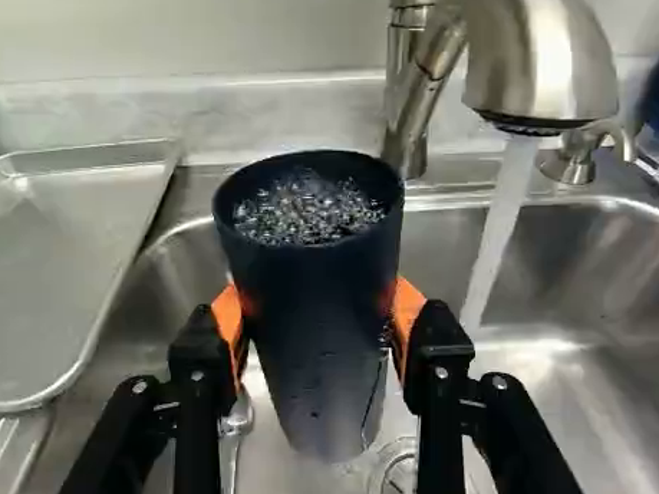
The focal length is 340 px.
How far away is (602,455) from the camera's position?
39.1cm

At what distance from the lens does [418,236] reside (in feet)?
1.27

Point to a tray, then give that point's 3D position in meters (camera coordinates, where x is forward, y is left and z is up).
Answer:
(17,263), at (0.307, 0.289, -0.016)

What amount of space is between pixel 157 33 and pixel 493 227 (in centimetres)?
40.9

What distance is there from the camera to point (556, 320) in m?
0.46

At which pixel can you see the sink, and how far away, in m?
[648, 369], 0.399 m

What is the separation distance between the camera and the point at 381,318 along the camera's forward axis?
0.13 m

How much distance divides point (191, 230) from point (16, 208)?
21.3cm

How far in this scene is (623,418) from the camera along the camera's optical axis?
40.7cm

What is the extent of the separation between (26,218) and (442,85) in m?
0.44

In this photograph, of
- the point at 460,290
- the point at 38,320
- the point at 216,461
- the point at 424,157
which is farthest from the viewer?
the point at 460,290

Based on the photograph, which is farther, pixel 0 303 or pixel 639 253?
pixel 639 253

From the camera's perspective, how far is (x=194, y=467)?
9.7 cm

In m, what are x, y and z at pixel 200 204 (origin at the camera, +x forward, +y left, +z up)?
(0.374, 0.144, 0.047)

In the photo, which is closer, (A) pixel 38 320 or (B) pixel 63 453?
(B) pixel 63 453

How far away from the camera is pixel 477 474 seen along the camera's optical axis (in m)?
0.39

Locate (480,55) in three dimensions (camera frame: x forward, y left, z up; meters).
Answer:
(0.131, -0.058, 0.074)

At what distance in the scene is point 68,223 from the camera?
1.137 ft

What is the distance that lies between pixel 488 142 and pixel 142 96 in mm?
438

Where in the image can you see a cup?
(312, 369)
